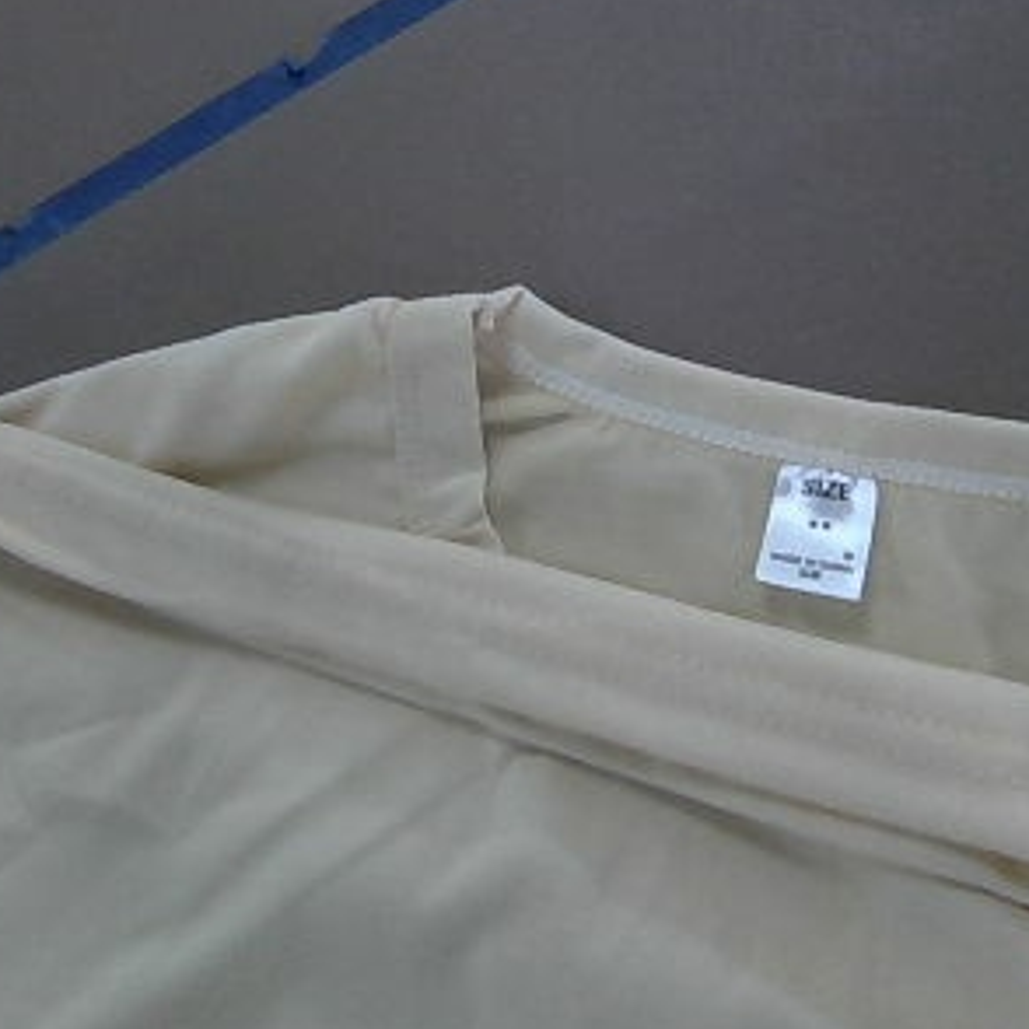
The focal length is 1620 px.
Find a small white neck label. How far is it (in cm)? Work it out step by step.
Position in the image: (820, 526)
Edges: (807, 589), (831, 469)
Span in pixels = √((831 - 807)² + (589 - 469)²) = 122 px
Real span ≈ 2.4 cm
Depth = focal length × real span / span in pixels = 1620 × 2.4 / 122 = 31.9 cm
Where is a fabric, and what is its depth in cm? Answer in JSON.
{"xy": [299, 719], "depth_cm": 32.7}
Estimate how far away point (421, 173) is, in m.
0.358
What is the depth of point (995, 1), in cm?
34.9
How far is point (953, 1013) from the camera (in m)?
0.291
